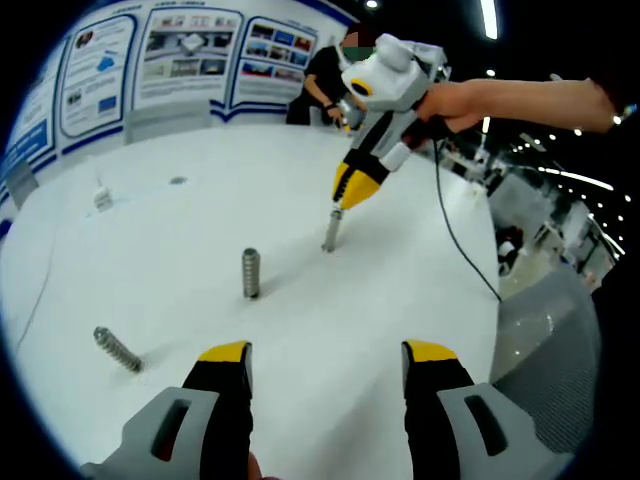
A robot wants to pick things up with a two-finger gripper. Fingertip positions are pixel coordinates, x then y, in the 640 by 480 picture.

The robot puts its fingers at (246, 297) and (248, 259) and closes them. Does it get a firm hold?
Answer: Yes

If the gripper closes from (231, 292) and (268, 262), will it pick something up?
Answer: Yes

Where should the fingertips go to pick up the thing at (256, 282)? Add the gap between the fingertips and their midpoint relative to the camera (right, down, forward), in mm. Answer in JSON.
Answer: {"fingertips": [[225, 276], [277, 278]], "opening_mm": 47, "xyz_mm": [-65, 30, 182]}

